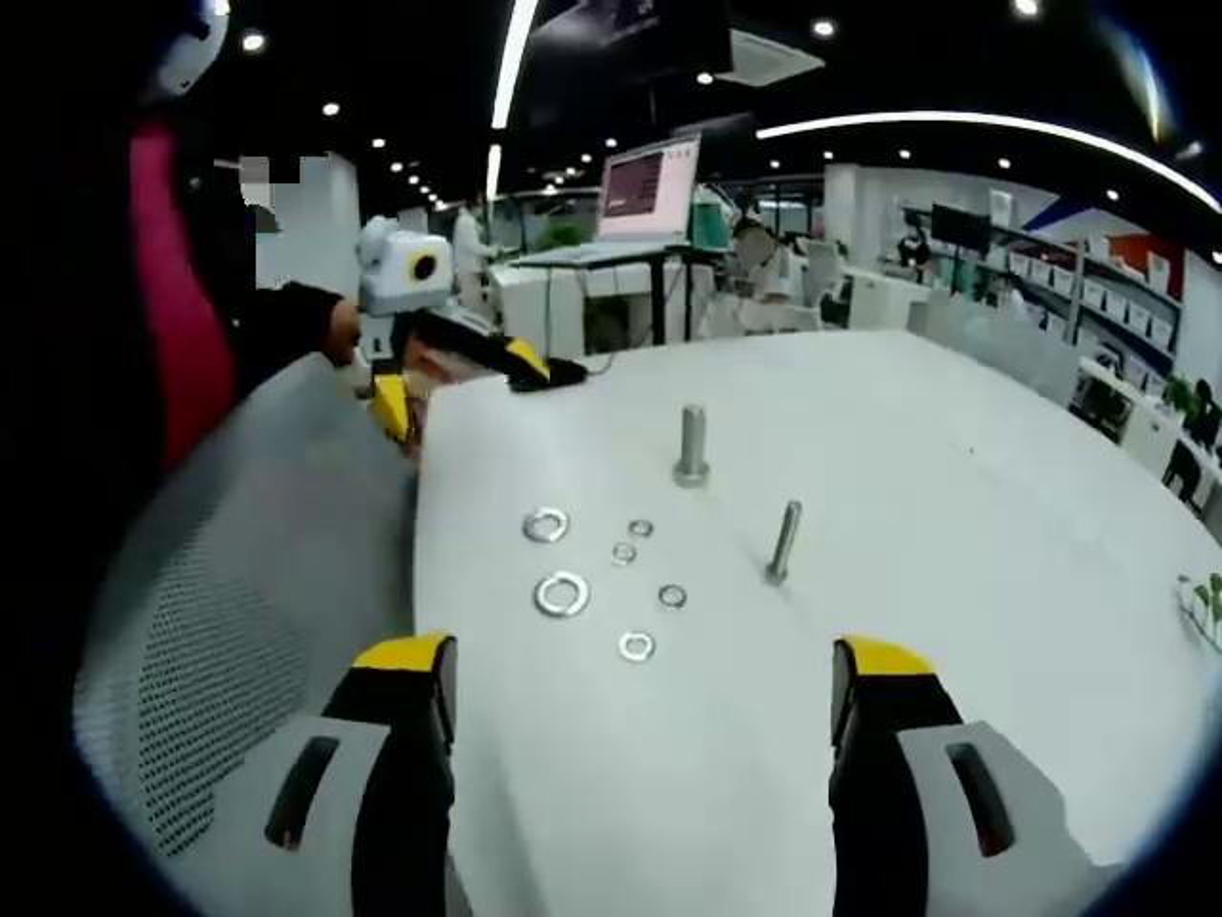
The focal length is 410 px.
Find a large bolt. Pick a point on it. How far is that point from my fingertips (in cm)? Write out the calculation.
Where the fingertips would meet: at (638, 651), depth ≈ 12.5 cm
Large bolt: at (692, 446), depth ≈ 31.8 cm
Ahead = object depth - fingertip depth = 31.8 - 12.5 = 19.3 cm
Right of the fingertips ≈ 4.8 cm
Down from the fingertips ≈ -7.8 cm
Straight-line distance = √(ahead² + right² + down²) = √(19.3² + 4.8² + (-7.8)²) = 21.4 cm
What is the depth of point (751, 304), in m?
2.021
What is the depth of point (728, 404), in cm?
48.2
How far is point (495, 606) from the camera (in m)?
0.238
